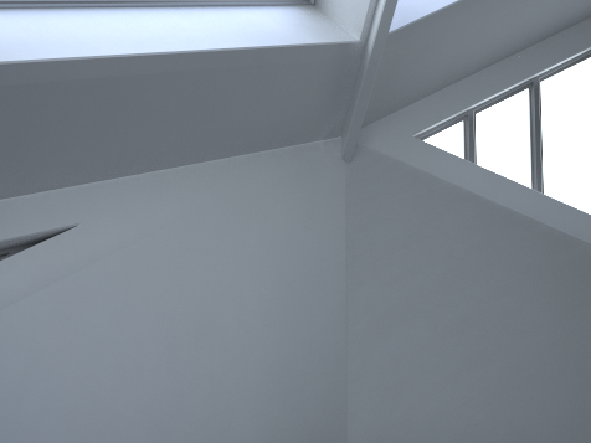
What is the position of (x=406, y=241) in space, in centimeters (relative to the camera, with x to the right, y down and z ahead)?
(188, 34, 1861)

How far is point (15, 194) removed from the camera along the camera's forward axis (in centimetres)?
1298

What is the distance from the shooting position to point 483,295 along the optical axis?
1873 cm

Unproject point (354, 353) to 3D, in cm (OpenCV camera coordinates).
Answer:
(97, 217, 1806)

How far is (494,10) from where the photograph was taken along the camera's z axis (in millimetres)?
18290

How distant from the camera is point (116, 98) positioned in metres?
13.2

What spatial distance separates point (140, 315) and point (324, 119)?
517 centimetres

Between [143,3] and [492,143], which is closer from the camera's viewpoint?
[143,3]

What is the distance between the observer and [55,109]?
492 inches

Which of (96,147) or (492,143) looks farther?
(492,143)

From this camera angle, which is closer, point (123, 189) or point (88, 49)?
point (88, 49)

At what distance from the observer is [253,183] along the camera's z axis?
53.9 ft

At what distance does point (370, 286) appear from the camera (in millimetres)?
18332

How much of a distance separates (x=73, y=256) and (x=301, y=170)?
512 cm

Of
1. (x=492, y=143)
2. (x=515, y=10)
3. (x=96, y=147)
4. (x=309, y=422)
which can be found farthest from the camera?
(x=492, y=143)

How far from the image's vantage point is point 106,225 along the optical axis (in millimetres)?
13937

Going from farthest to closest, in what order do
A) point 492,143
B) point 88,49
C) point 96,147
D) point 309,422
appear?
point 492,143 > point 309,422 > point 96,147 > point 88,49

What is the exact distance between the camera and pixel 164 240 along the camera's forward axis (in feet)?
48.1

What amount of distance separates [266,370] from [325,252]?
253cm

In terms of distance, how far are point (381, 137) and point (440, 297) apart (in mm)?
2899

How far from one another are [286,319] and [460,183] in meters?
4.31

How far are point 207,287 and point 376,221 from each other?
4.24m

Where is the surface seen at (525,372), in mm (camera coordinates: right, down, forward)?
(3926, 2582, 18651)
